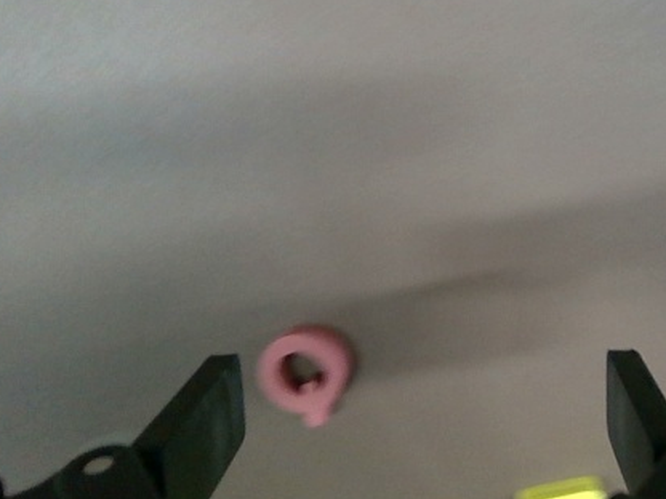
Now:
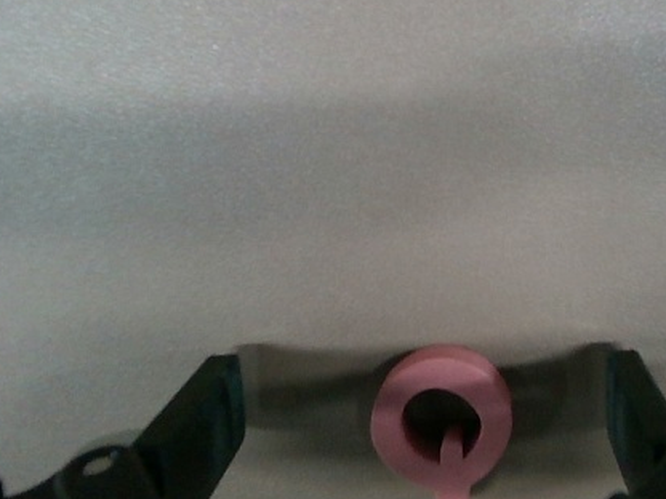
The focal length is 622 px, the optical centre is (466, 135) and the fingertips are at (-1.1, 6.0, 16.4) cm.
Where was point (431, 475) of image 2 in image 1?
[298, 403]
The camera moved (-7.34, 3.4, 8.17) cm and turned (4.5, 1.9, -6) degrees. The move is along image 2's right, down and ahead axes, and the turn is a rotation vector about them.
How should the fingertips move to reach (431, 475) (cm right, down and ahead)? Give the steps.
Same point in image 1: (298, 403)
Lens distortion: small
Corrected for the turn = (298, 403) rotated by (-4.5, -1.9, 6) degrees = (238, 445)
Parallax in x = 238 - 431 = -193 px
Pixels from centre = 238 - 466 = -228 px
Depth = (focal length * move right - pixels from centre * move ahead) / parallax = (622 * (-7.34) - (-228) * 8.17) / (-193) = (-4565.48 - (-1862.76)) / (-193) = -2702.72 / (-193) = 14.0 cm
Right of the camera = (x - centre x) * depth / focal length = (431 - 466) * 14.0 / 622 = -0.8 cm
Down from the camera = (y - centre y) * depth / focal length = (475 - 135) * 14.0 / 622 = 7.7 cm
From the fingertips = (right, down, depth) - fingertips = (-0.8, 7.7, 14.0) - (-1.1, 6.0, 16.4) = (0.3, 1.7, -2.4) cm
Is that point where the fingertips would close? maybe
